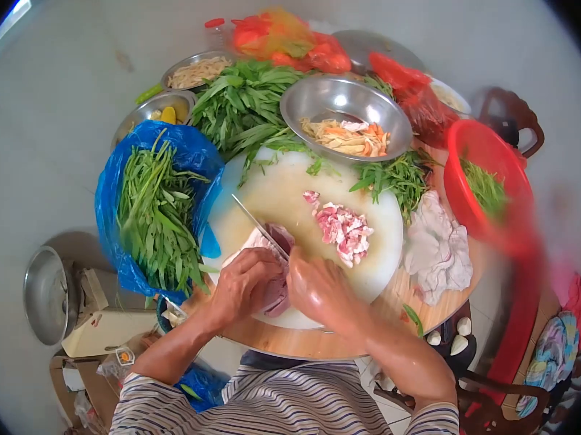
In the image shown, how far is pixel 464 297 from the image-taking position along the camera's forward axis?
40.2cm

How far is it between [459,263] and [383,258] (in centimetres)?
19.5

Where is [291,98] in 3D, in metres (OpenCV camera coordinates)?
(0.004, -0.277, 0.466)

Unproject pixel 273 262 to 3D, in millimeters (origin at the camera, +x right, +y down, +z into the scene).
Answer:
(-26, 72, 353)

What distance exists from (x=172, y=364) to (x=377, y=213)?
1.614ft

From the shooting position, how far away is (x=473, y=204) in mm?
352

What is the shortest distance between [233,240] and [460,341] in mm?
920

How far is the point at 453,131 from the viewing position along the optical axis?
40.7cm

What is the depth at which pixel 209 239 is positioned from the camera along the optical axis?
0.424 m

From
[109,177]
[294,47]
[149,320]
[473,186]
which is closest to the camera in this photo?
[109,177]

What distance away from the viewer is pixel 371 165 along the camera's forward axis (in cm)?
44.6

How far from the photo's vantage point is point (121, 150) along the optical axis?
1.157 feet

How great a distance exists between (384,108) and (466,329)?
33.94 inches

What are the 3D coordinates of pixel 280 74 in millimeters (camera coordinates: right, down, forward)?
(-22, -352, 467)

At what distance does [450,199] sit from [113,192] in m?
0.792

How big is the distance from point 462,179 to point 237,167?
0.498 meters

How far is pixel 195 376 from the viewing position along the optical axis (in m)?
0.813

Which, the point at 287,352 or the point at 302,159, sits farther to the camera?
the point at 302,159

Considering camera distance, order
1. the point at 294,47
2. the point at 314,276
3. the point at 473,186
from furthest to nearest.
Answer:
the point at 294,47, the point at 473,186, the point at 314,276

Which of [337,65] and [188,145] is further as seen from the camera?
[337,65]

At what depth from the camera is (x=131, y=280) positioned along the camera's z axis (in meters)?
0.340

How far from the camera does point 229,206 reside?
453mm
